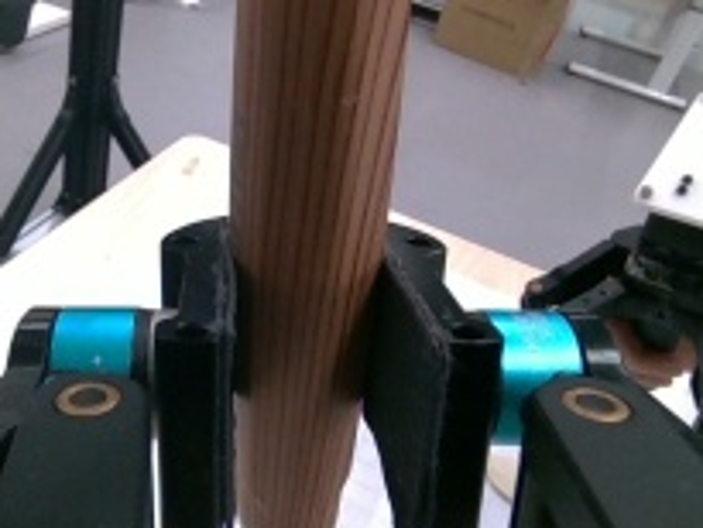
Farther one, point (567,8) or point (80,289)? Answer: point (567,8)
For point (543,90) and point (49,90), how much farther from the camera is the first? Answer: about 3 feet
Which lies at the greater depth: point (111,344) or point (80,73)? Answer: point (80,73)
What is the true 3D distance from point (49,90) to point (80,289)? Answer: about 6 feet
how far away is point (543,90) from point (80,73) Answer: about 7 feet
